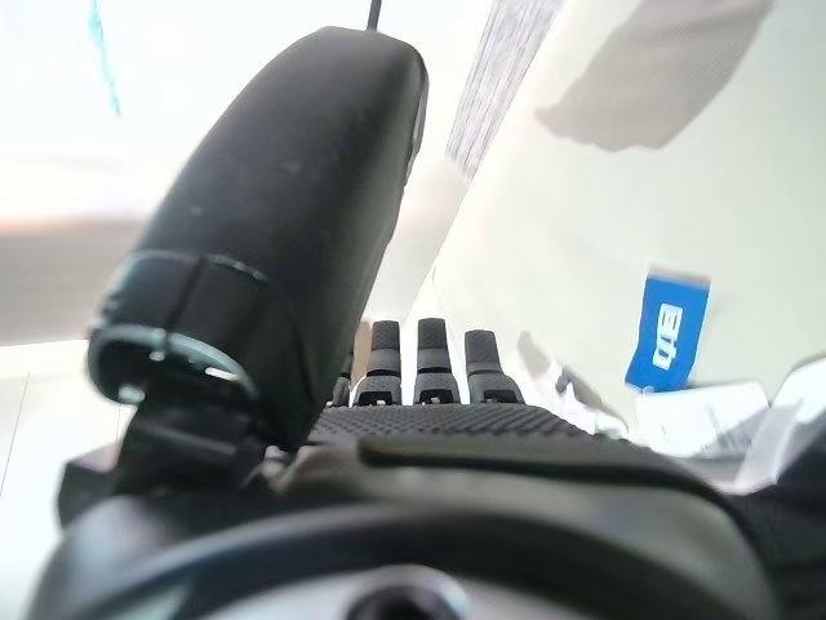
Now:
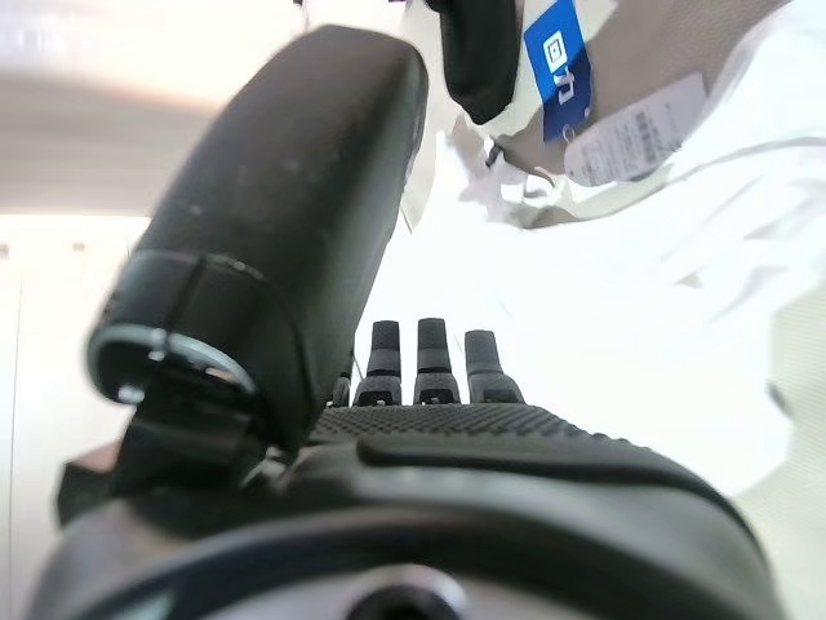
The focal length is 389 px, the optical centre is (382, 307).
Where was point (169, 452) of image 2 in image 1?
on the gripper
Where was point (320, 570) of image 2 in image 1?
on the gripper
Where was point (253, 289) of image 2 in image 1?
on the gripper
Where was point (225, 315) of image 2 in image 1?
on the gripper
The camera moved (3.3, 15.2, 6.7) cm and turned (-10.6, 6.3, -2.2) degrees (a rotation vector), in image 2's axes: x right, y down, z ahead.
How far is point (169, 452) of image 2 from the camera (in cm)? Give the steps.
In image 1: it moves with the camera, so can't triangulate
Depth by eye ≈ 5.0 cm
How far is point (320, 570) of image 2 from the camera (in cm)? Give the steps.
In image 1: it moves with the camera, so can't triangulate
Depth by eye ≈ 4.9 cm
